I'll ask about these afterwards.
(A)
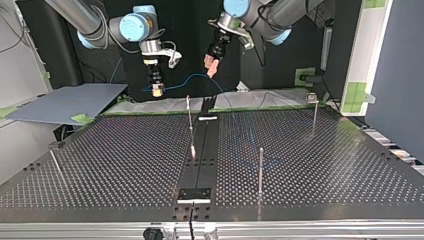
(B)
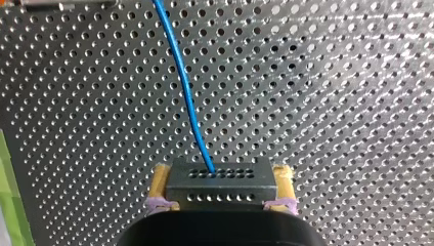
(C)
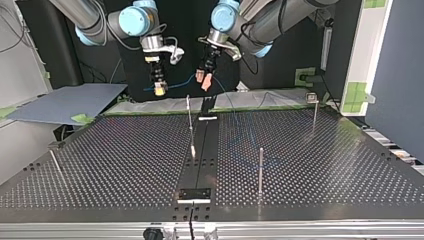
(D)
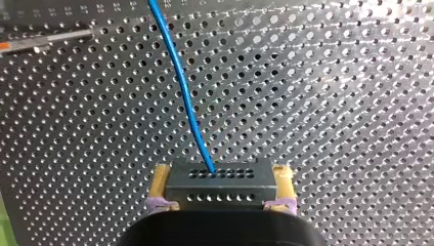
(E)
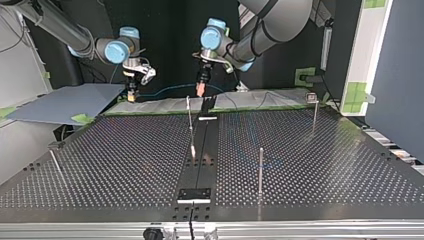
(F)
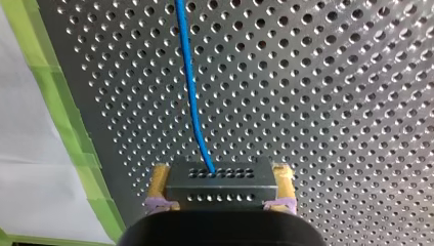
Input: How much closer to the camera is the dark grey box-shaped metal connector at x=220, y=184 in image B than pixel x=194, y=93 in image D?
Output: 28.0 cm
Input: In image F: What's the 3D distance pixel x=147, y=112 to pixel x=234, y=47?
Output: Approximately 13.1 cm
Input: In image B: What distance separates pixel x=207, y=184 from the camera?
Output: Approximately 11.4 cm
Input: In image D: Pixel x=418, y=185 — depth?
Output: Approximately 40.9 cm
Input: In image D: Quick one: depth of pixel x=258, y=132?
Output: Approximately 40.2 cm
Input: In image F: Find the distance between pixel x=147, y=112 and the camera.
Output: Approximately 35.9 cm
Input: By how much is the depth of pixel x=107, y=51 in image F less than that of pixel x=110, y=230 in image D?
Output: 16.7 cm
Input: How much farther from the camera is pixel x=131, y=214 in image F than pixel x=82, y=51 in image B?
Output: 11.6 cm
